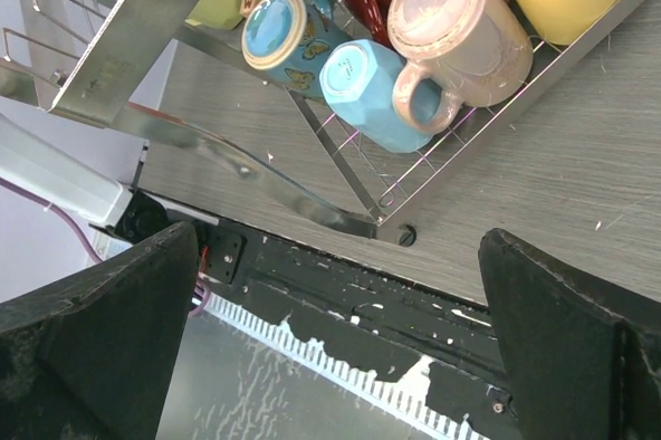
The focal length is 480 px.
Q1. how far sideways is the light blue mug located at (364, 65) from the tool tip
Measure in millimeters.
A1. Right 18 millimeters

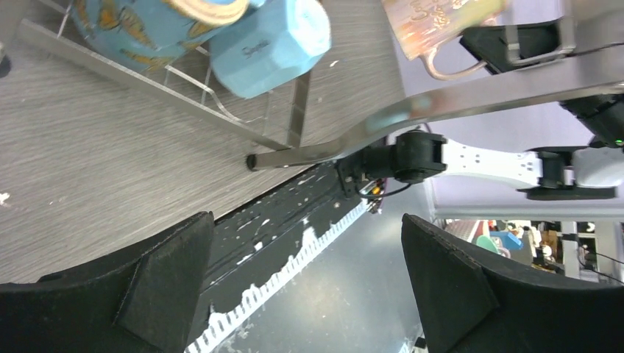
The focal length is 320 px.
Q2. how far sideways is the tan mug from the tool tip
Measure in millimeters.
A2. Right 132 millimeters

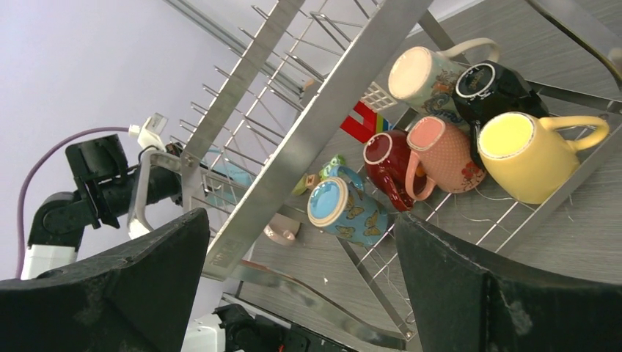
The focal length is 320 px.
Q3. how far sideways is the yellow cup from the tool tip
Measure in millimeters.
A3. Right 226 millimeters

